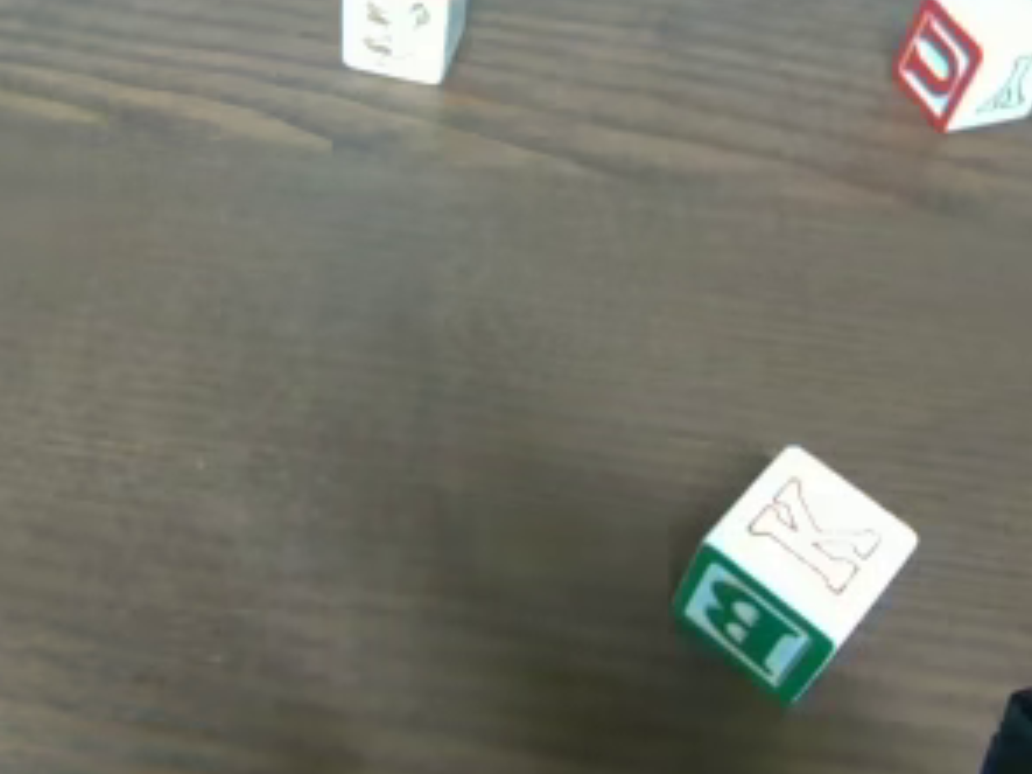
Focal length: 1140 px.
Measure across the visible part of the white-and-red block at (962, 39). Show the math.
True size ≈ 4.5 cm
Endpoints: (923, 0), (1029, 106)
Size in pixels = √((1029 - 923)² + (106 - 0)²) = 150 px
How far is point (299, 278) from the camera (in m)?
0.28
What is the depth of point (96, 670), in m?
0.21
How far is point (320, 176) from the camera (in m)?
0.30
